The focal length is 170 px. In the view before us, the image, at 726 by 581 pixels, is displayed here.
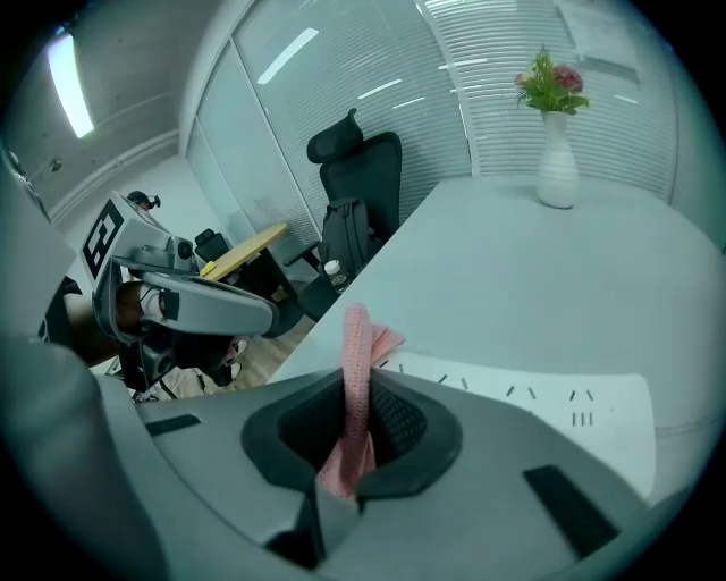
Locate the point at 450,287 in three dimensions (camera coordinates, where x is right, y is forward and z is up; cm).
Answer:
(10.8, 18.9, -0.4)

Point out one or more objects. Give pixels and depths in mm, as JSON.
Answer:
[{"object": "pink cloth", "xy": [355, 336], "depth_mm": 94}]

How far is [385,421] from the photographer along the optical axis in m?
0.076

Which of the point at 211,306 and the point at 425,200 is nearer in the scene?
the point at 211,306

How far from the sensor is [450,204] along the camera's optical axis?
40.1 centimetres

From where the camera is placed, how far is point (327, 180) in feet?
2.963

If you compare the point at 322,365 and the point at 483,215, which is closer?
the point at 322,365

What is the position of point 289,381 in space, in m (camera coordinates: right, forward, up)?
(-0.038, 0.081, -0.052)

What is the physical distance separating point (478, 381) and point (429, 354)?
0.181 ft

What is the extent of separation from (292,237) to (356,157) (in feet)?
3.698

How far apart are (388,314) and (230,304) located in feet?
0.500

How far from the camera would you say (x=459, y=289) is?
7.12 inches

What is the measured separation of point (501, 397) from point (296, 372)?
18.1cm

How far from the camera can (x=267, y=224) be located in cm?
169.8

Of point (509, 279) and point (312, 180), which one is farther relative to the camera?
point (312, 180)

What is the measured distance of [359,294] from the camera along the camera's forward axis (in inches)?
9.43

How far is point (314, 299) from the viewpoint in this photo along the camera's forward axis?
86.0cm

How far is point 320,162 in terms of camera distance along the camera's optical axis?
767 millimetres
